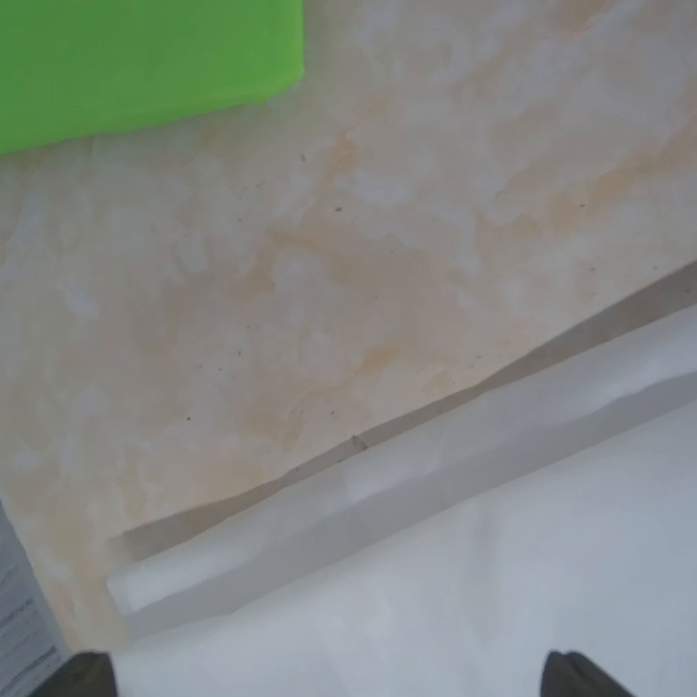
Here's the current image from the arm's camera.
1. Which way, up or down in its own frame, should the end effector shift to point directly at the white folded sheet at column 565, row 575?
Down.
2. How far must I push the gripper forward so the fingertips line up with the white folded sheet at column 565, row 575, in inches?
2.0 in.
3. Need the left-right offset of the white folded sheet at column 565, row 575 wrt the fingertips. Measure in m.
0.086 m right.
